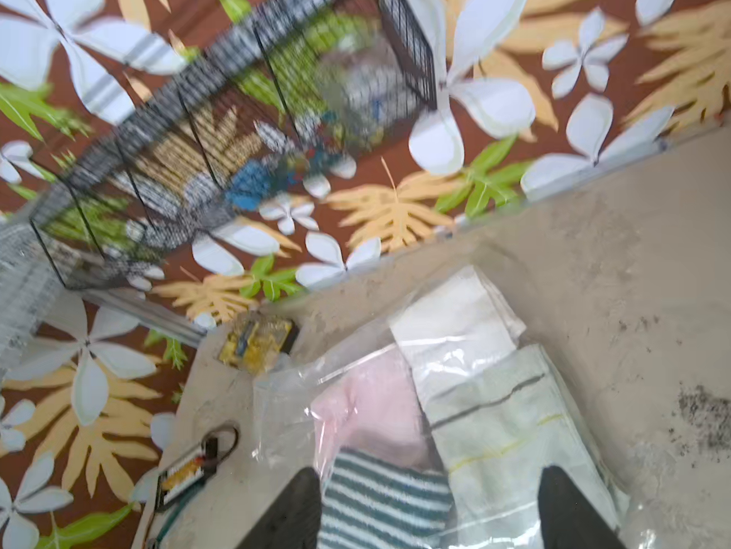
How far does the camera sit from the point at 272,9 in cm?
42.7

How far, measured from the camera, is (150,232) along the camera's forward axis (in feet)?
2.49

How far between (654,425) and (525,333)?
0.563ft

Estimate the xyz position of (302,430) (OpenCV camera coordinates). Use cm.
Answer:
(-9.7, 24.0, 64.4)

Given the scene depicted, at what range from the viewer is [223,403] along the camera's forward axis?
0.82m

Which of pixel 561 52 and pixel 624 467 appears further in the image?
pixel 561 52

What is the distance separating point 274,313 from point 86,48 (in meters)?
0.49

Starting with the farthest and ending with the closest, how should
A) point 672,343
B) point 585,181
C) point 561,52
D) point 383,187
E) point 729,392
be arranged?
1. point 383,187
2. point 585,181
3. point 561,52
4. point 672,343
5. point 729,392

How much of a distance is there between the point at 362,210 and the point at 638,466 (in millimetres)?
518

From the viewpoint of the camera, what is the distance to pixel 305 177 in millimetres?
445

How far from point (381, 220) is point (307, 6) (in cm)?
33.7

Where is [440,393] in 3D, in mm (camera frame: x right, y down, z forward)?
(100, 143, 477)

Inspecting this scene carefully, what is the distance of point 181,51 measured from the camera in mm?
490

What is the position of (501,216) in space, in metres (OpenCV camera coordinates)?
(0.230, -0.090, 0.599)

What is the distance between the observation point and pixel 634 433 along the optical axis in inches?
13.67

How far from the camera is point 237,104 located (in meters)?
0.54

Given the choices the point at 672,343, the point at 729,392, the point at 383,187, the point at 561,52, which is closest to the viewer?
the point at 729,392

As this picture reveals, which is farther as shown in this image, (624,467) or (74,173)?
(74,173)

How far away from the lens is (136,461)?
34.36 inches

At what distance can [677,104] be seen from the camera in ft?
1.50

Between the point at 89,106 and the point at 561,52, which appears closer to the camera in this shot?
the point at 561,52

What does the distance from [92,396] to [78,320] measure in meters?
0.15

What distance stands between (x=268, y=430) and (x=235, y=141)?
17.59 inches
